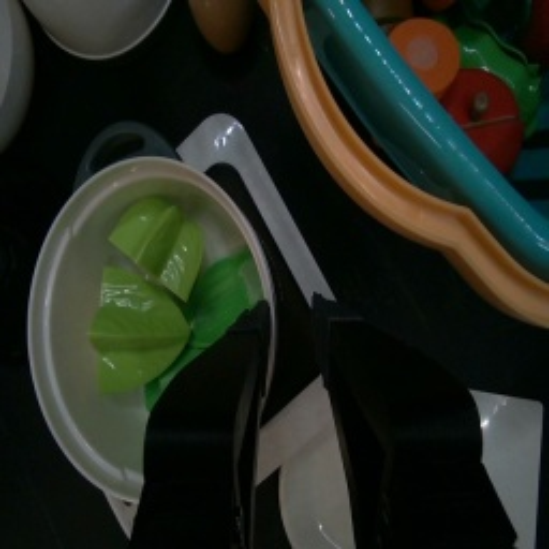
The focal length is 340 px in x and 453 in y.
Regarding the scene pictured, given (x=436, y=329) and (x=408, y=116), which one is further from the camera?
(x=436, y=329)

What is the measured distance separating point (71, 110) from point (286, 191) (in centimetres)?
16.5

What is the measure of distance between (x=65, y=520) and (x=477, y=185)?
0.949 ft

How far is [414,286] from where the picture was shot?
213mm

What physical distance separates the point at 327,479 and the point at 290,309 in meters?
0.085

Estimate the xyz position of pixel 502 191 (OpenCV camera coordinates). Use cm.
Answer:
(6.4, -1.7, 9.5)

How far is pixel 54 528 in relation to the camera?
0.235 meters

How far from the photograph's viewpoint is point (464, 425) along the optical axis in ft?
0.231

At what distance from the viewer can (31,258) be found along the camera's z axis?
0.763 ft

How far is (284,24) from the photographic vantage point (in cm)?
9.7

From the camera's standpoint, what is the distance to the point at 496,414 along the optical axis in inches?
8.11

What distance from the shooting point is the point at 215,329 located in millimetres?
184

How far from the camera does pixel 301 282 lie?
0.203m

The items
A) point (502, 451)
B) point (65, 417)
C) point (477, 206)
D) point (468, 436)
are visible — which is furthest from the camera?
point (502, 451)

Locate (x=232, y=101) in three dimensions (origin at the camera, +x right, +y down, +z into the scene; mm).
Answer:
(-30, -88, 230)

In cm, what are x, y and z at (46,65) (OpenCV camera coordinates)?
(-17.1, -11.5, 24.7)

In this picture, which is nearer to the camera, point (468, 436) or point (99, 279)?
point (468, 436)

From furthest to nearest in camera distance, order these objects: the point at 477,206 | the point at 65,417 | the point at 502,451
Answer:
the point at 502,451, the point at 65,417, the point at 477,206

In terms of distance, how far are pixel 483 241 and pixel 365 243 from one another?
12.2 cm

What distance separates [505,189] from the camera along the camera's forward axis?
95mm

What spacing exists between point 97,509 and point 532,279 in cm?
26.9

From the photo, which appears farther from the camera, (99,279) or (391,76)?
(99,279)
